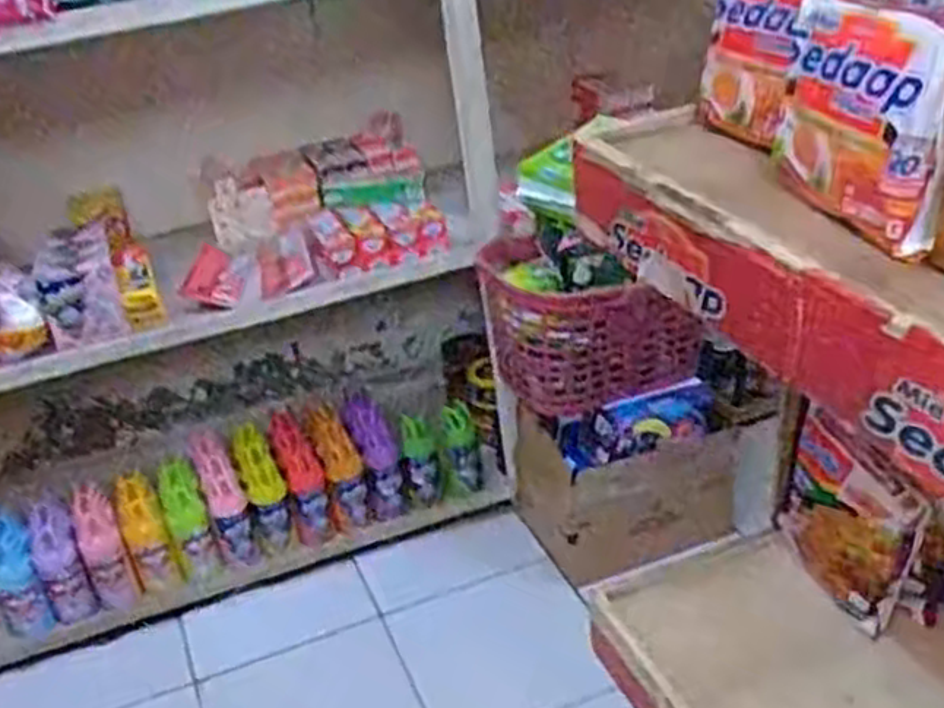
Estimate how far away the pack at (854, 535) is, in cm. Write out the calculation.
Opposite edges: (809, 407), (877, 635)
Real span ≈ 19.3 cm
Apparent span = √((877 - 809)² + (635 - 407)²) = 238 px
Focal length ≈ 1000 px
Depth = focal length × real span / apparent span = 1000 × 19.3 / 238 = 81.1 cm
